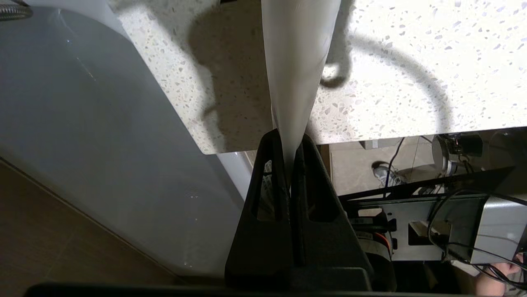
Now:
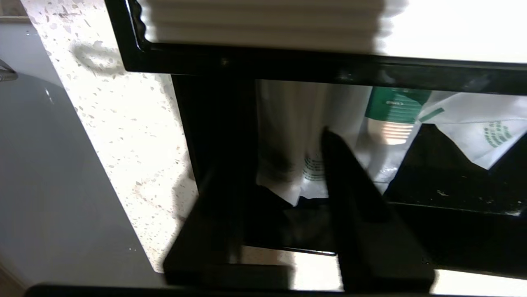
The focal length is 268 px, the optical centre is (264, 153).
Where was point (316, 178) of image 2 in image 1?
out of view
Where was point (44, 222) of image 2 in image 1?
[112, 178]
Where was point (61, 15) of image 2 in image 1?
out of view
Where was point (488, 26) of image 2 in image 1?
out of view
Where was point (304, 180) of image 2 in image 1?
out of view
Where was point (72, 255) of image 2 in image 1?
[143, 205]
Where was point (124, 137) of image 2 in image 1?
out of view
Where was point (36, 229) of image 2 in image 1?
[107, 185]
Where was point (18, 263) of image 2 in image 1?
[103, 216]
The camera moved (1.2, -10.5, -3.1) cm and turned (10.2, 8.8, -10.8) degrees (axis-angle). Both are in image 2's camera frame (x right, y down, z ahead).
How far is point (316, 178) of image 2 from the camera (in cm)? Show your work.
Same point in image 1: out of view, so can't triangulate
Depth by eye ≈ 16.1 cm
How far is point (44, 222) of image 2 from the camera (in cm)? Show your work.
Same point in image 1: (112, 178)
Lens distortion: small
Corrected for the turn = (112, 178) rotated by (-10.2, -8.8, 10.8) degrees = (40, 195)
Parallax in y = 195 − 222 = -27 px
Pixels from centre = 195 − 153 = 42 px
Depth = (focal length × move down − pixels from centre × move ahead) / parallax = (268 × (-10.5) − 42 × (-3.1)) / (-27) = (-2814 − (-130.2)) / (-27) = -2683.8 / (-27) = 99.4 cm
